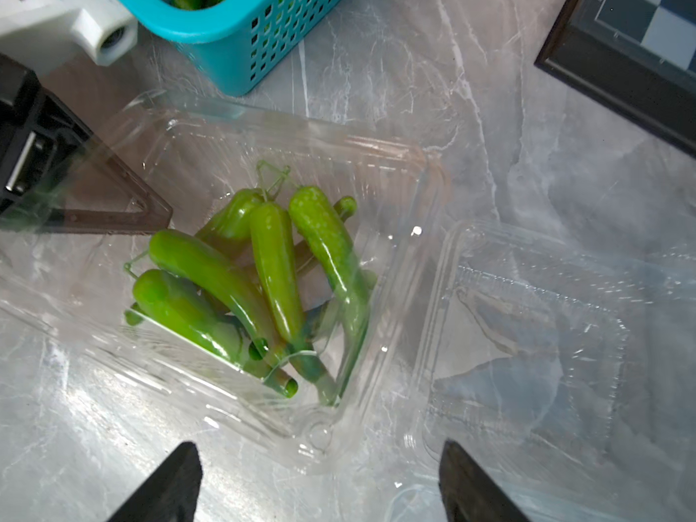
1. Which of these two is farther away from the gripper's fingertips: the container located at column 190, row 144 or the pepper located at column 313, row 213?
container
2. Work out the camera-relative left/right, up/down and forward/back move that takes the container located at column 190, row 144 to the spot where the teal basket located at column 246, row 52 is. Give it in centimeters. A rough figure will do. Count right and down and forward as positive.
[5, -4, -5]
